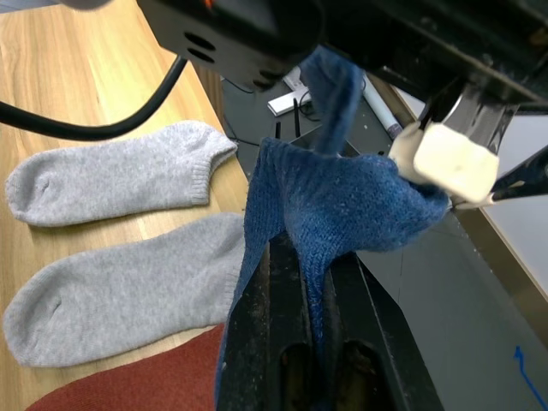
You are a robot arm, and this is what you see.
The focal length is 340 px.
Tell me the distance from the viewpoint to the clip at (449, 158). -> 6.7 cm
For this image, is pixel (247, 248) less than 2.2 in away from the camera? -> Nope
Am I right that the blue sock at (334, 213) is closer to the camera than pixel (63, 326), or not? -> Yep
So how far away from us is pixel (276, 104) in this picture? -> 117.9 cm
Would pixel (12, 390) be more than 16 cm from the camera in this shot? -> Yep
